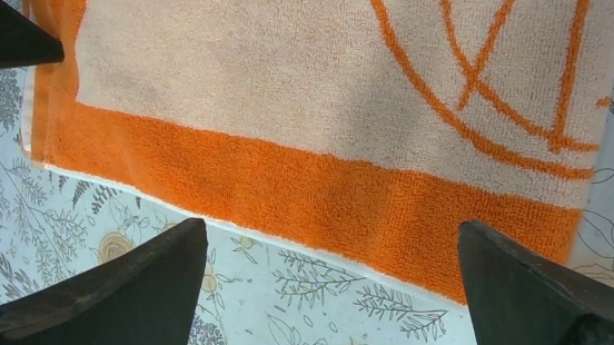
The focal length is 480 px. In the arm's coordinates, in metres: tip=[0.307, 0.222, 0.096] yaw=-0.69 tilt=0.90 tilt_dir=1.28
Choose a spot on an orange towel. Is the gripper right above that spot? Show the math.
Orange towel: pixel (334, 76)
Where the gripper would land: (409, 196)
Error right in the picture ≈ -0.035 m
Error up in the picture ≈ 0.054 m
Picture right, in the arm's axes = (cos(yaw), sin(yaw)) = (cos(-0.69), sin(-0.69)) = (0.771, -0.637)
Picture up, in the arm's axes = (-sin(yaw), cos(yaw)) = (0.637, 0.771)
Move = error right × picture right + error up × picture up = -0.035 × (0.771, -0.637) + 0.054 × (0.637, 0.771) = (0.007, 0.064) m
Target = tip + move = (0.307, 0.222) + (0.007, 0.064) = (0.314, 0.286) m
Distance to move = √(0.007² + 0.064²) = 0.064 m
Lined up (within 0.02 m)? 0.064 ≥ 0.02, so no
